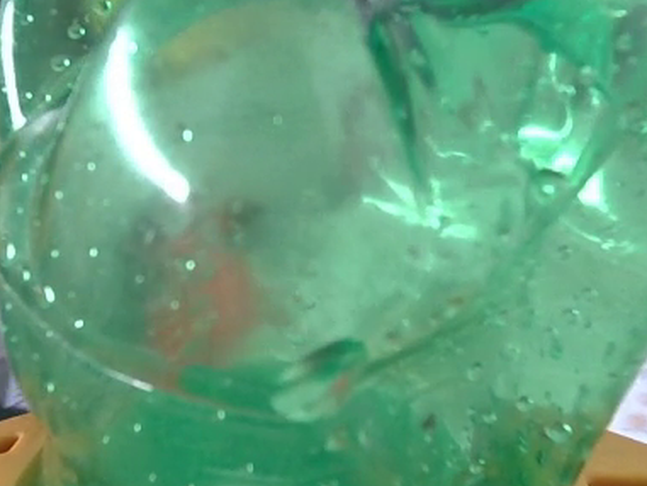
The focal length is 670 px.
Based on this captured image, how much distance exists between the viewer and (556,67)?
0.212ft

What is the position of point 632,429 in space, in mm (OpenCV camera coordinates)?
(206, 124, 473)

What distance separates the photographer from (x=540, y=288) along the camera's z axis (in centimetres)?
6.4

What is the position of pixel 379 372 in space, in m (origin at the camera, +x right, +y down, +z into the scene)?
(0.005, 0.011, 0.059)

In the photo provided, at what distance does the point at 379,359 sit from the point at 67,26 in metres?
0.044

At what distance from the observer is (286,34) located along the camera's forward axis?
59 mm

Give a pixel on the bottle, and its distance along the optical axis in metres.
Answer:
(352, 233), 0.059 metres

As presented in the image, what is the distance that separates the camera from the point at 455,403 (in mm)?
61

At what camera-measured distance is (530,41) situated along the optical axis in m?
0.065

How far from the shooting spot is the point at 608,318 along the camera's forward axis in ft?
0.212

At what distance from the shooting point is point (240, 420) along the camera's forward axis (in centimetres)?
5.6

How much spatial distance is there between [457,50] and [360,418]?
35 mm

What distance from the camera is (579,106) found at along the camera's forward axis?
6.4 cm

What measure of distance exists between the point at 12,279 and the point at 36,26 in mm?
25

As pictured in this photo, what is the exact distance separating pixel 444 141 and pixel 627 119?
0.70 inches
